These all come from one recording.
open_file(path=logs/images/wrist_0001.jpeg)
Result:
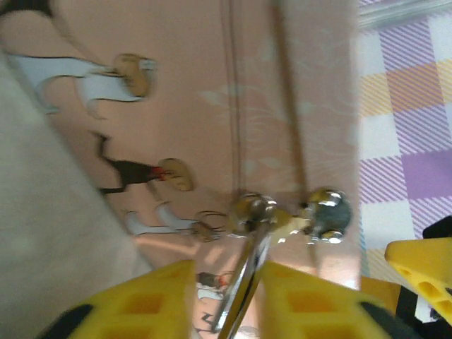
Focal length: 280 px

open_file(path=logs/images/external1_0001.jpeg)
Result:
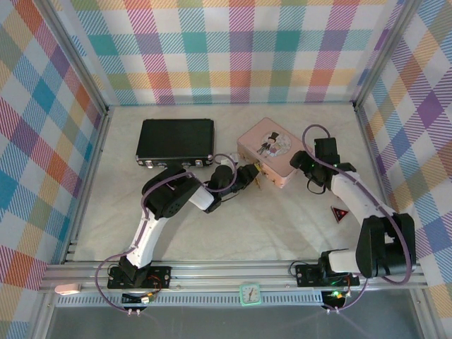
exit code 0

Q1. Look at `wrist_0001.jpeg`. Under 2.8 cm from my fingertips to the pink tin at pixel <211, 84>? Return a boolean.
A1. False

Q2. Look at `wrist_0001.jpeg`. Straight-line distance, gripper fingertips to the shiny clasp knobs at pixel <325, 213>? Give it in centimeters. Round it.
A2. 4 cm away.

